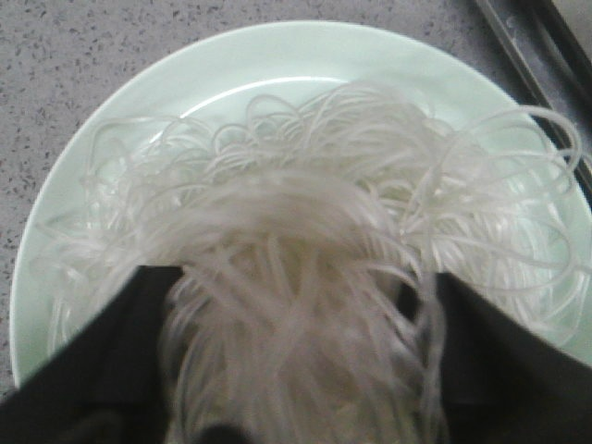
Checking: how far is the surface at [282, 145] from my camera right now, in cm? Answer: About 15.2 cm
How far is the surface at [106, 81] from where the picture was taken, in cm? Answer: About 17.1 cm
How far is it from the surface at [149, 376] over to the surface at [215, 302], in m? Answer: About 0.020 m
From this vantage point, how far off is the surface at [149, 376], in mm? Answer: About 86 mm
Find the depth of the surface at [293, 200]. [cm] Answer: About 12.1 cm
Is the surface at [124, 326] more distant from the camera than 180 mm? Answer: Nope
